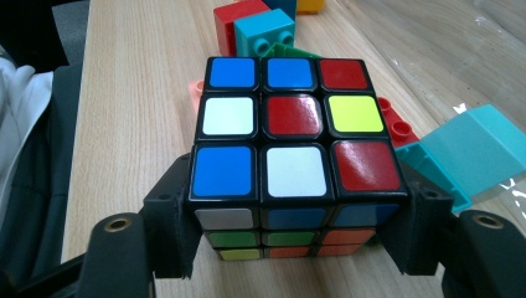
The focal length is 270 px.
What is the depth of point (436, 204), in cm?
6.5
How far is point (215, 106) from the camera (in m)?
0.08
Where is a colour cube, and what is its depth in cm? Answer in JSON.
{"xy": [297, 188], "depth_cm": 6.8}
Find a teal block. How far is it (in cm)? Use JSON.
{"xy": [266, 27], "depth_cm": 15.5}
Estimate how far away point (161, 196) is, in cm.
6.7
